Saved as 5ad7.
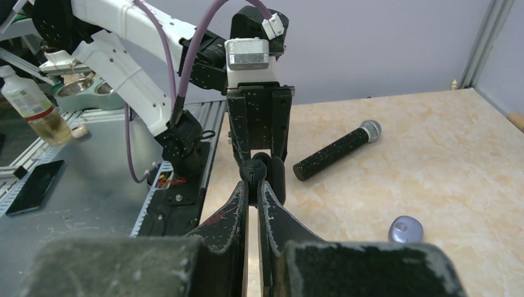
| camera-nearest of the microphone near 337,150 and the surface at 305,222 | the surface at 305,222 |
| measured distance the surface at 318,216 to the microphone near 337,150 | 154 millimeters |
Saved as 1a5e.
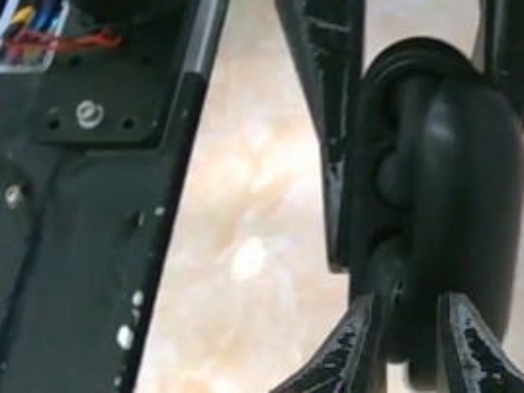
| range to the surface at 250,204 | 413 millimeters |
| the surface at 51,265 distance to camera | 425 millimeters |
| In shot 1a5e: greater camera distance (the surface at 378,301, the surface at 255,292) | the surface at 255,292 |
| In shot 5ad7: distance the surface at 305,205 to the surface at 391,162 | 218 millimeters |
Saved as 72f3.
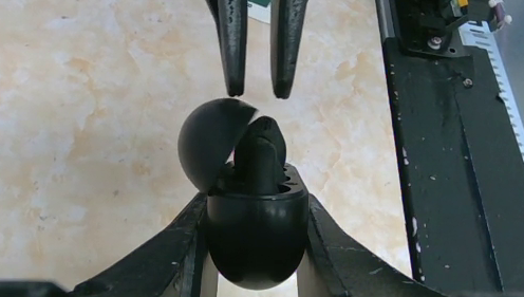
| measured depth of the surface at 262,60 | 422 millimeters |
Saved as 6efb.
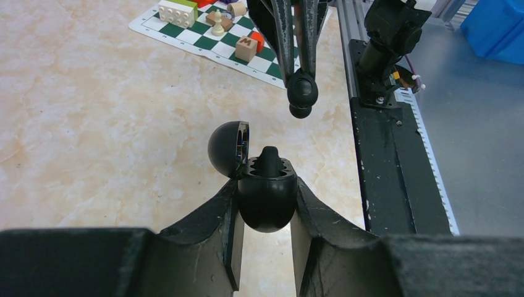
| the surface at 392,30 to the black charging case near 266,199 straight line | 423 millimeters |
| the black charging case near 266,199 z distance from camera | 98 millimeters |
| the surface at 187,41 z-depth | 503 millimeters |
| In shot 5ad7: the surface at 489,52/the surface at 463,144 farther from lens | the surface at 489,52 |
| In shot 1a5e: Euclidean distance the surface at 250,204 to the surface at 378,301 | 276 millimeters |
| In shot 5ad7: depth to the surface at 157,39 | 385 millimeters |
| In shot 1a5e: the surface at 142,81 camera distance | 457 millimeters |
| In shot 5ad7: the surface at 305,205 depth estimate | 521 millimeters |
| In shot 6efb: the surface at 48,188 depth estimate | 311 millimeters |
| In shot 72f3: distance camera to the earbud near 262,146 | 116 millimeters |
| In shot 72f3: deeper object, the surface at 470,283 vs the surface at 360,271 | the surface at 470,283 |
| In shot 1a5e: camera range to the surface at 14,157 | 461 millimeters |
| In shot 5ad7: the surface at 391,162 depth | 574 millimeters |
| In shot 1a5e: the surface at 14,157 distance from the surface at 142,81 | 74 millimeters |
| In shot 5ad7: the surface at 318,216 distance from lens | 500 millimeters |
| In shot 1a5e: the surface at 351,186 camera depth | 164 millimeters |
